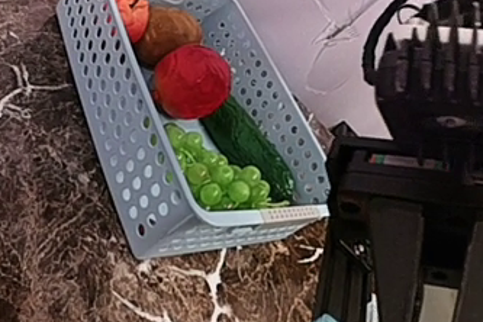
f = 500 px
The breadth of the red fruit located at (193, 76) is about 7 cm.
